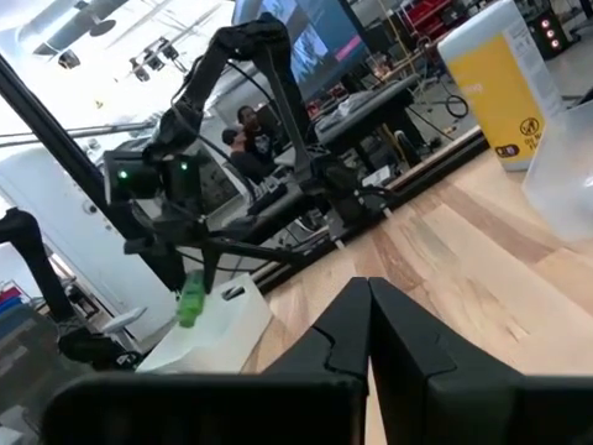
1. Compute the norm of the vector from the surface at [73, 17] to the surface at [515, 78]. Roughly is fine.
approx. 425cm
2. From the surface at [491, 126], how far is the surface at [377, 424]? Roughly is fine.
approx. 43cm
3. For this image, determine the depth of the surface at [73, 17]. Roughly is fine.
approx. 371cm
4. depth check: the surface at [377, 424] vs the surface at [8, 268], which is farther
the surface at [8, 268]
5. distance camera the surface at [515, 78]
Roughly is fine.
approx. 50cm
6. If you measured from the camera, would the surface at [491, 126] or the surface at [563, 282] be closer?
the surface at [563, 282]
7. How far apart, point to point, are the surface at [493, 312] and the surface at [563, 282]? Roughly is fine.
approx. 7cm
